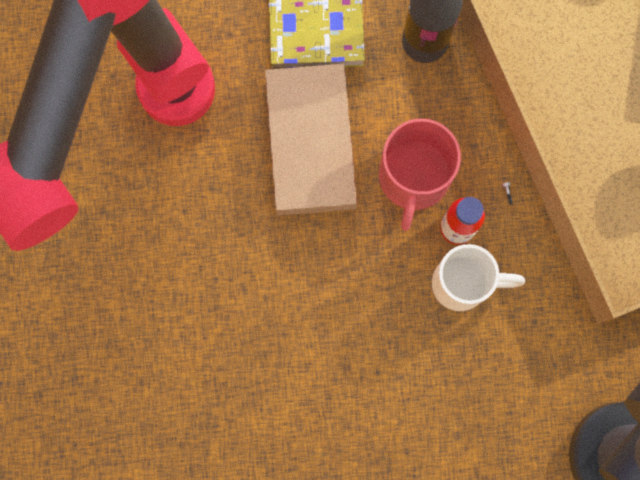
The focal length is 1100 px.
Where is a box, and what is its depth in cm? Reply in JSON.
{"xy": [310, 139], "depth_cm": 135.2}
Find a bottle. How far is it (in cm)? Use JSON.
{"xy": [462, 220], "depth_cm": 125.2}
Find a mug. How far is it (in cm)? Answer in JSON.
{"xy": [469, 278], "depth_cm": 135.5}
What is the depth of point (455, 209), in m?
1.272
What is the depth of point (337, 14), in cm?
139.0
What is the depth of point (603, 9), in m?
1.413
